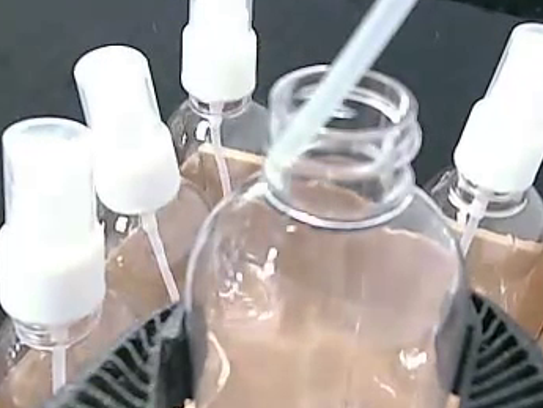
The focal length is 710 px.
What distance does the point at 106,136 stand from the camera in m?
0.169

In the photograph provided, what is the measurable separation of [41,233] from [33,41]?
275 mm

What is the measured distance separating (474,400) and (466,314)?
19 mm

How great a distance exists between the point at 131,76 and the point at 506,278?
0.119 metres

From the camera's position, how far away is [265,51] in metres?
0.382

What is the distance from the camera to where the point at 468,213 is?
20.1 cm

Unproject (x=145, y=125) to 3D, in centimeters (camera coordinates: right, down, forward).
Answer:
(-3.0, -1.9, 17.2)

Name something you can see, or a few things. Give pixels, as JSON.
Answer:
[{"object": "cardboard box", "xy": [542, 270]}]

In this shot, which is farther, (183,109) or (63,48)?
(63,48)

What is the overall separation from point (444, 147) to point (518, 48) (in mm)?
173

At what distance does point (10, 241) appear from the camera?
0.142 m

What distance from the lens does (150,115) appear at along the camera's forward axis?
17.4 cm

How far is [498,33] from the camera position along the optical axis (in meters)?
0.406

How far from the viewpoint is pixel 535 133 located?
0.594 ft

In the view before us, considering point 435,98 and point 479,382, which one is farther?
point 435,98

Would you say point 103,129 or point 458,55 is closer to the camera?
point 103,129

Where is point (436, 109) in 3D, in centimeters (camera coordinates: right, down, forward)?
(8.5, -4.8, 36.2)

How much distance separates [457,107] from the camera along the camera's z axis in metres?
0.362
